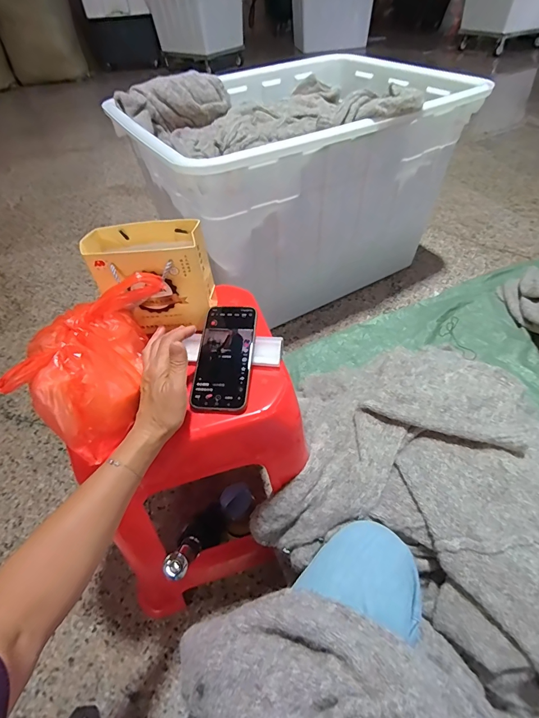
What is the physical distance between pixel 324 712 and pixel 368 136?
1.050 metres

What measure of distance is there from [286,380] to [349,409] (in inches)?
8.89

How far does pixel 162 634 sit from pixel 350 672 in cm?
50.4

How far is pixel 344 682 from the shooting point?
357mm

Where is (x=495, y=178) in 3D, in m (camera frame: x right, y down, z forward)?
(1.089, -0.873, 1.784)

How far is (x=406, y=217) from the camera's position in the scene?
1.185m

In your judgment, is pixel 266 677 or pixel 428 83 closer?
pixel 266 677

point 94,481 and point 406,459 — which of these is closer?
point 94,481

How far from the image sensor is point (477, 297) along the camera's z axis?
127.4 cm

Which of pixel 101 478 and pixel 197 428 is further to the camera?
pixel 197 428

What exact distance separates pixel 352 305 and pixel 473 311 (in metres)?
0.396

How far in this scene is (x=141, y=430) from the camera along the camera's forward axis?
42.0 centimetres

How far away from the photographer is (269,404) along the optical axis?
0.495m

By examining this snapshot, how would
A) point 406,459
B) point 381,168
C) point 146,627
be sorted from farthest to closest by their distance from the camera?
point 381,168, point 146,627, point 406,459

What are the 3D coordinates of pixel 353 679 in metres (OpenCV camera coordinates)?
(0.082, 0.312, 0.360)

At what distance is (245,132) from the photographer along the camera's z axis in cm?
119.3

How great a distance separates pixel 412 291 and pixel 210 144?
84.6 centimetres

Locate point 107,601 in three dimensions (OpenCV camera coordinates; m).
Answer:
(-0.332, 0.497, 0.760)

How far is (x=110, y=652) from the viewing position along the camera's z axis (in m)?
0.701

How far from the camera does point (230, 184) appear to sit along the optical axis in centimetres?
81.1

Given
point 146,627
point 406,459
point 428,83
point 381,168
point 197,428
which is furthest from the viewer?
point 428,83

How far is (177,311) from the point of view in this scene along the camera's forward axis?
0.555m

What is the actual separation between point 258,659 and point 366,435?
0.361m
